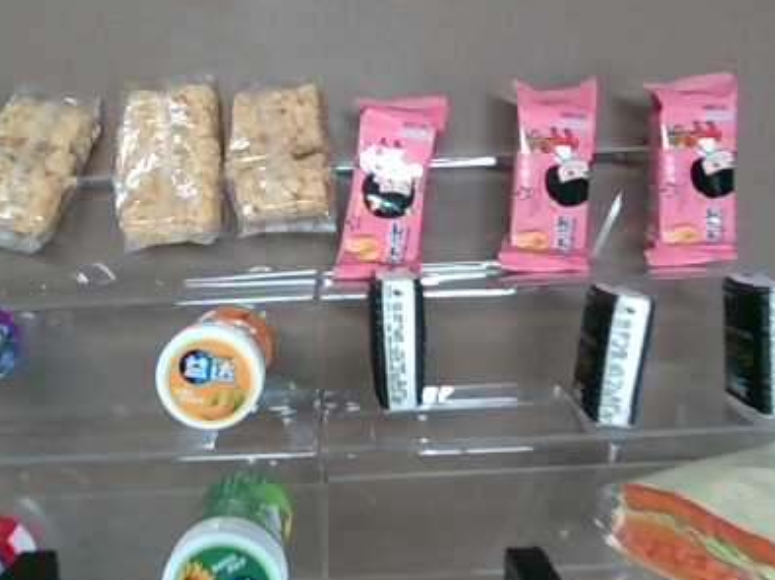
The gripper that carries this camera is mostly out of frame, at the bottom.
- How far does the hand need to go straight ahead to be even with the green gum? Measure in millimetres.
= 170
- How far should the hand move laterally to line up with the green gum? Measure in millimetres. Positive means right.
= -41
